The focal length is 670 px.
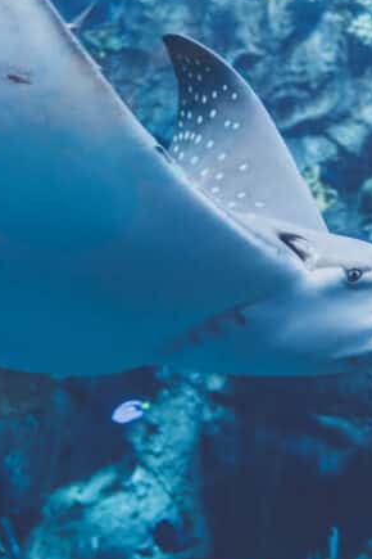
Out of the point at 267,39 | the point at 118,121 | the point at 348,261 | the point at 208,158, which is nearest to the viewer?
the point at 118,121

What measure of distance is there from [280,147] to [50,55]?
66.1 inches

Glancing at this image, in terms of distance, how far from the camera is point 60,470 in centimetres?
595

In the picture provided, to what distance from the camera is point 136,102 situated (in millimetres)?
7715

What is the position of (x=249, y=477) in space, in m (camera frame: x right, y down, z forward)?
(0.52, 1.66, 6.33)

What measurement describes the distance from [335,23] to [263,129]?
5965mm

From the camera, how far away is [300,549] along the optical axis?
637cm

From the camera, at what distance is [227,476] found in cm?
629

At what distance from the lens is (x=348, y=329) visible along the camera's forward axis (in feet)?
8.02

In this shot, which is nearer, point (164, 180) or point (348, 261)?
point (164, 180)

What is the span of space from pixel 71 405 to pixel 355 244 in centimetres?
402

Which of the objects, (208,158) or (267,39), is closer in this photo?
(208,158)

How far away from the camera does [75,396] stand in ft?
19.7

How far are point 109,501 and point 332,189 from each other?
390 cm

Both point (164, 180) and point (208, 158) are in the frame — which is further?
point (208, 158)

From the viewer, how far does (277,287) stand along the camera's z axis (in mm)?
2260

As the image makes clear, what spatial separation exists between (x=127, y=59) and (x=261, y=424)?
466cm

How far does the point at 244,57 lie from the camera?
8126 mm

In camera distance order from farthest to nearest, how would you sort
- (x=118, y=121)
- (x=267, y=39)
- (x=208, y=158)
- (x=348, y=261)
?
(x=267, y=39) → (x=208, y=158) → (x=348, y=261) → (x=118, y=121)

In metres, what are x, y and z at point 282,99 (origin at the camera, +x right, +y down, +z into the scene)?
(1.14, -2.13, 7.84)

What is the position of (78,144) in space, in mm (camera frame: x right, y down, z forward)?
(-301, -381, 1844)

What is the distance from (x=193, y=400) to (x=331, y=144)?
3.35m

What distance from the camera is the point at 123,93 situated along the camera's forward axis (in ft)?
25.6
